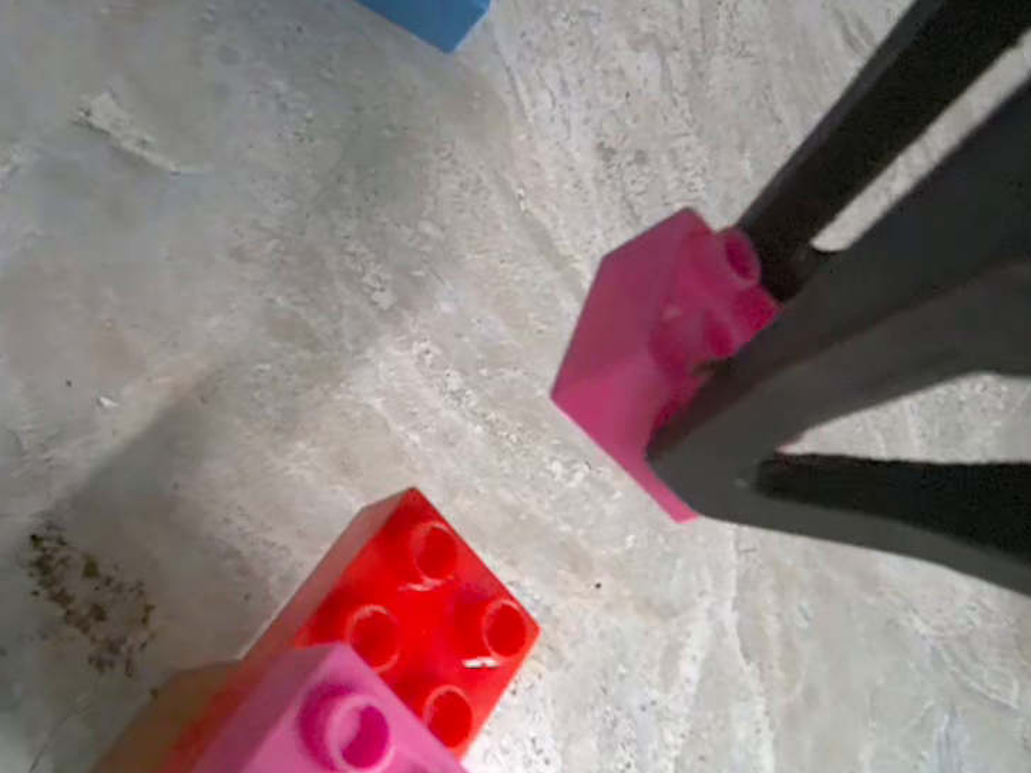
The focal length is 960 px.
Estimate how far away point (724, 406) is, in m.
0.118
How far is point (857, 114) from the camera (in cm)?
13.3
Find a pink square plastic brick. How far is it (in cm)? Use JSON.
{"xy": [674, 306], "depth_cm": 13.7}
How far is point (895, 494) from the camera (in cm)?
12.0
